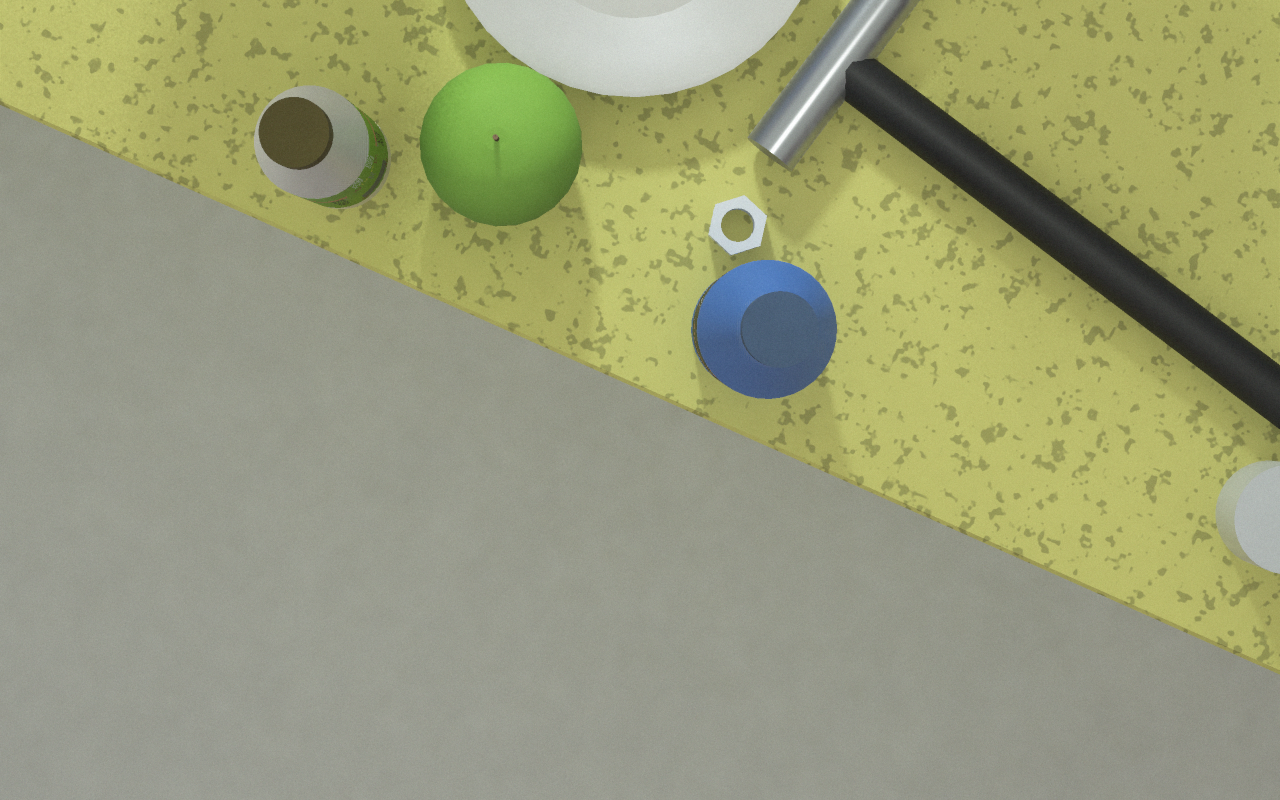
depth separation the bottle seen at (765, 329) to the spot at (324, 561): 0.87 m
farther of the nut seen at (745, 207) and the spot at (671, 764): the spot at (671, 764)
depth to the spot at (579, 17): 1.12 m
estimated depth of the spot at (758, 421): 1.13 m
